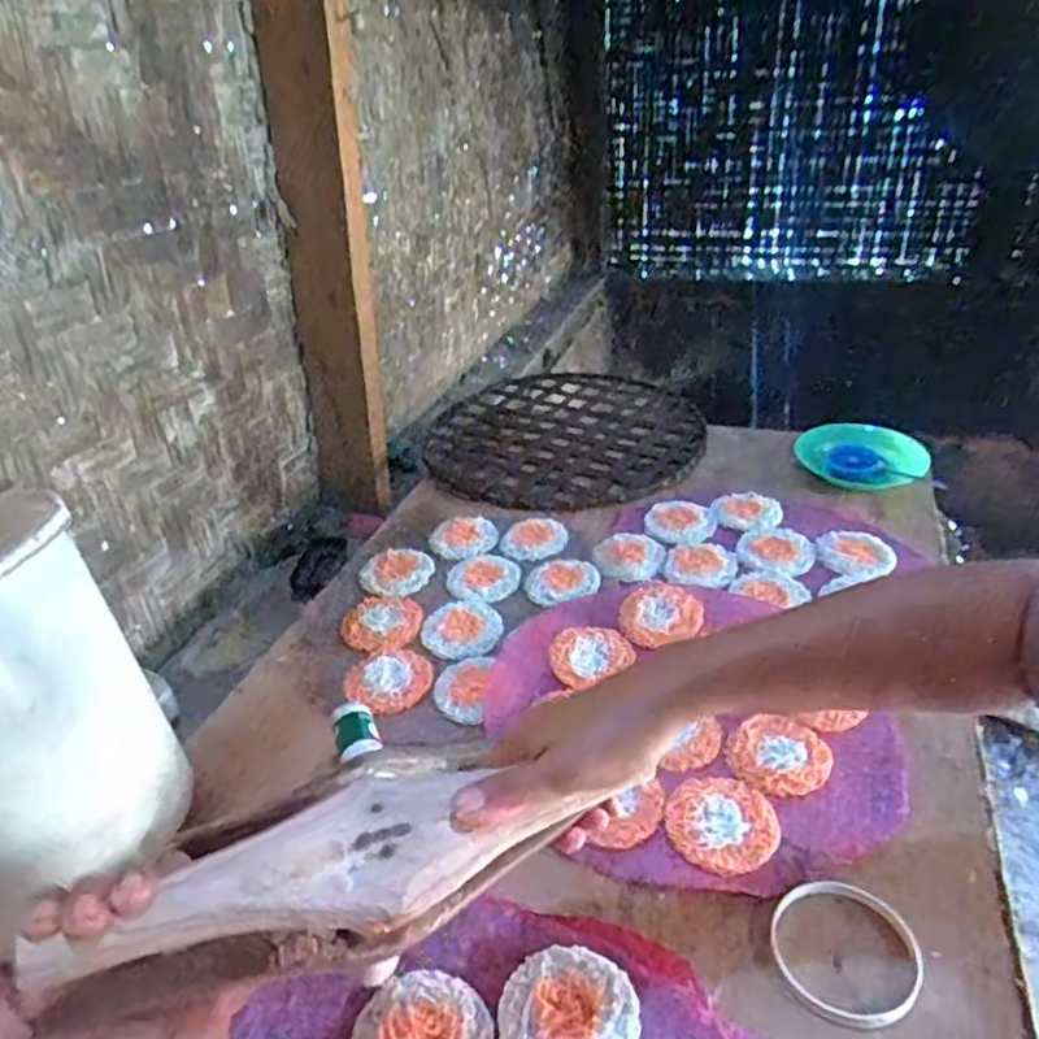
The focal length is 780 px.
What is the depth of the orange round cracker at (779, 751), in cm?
62.9
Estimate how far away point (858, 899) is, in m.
0.494
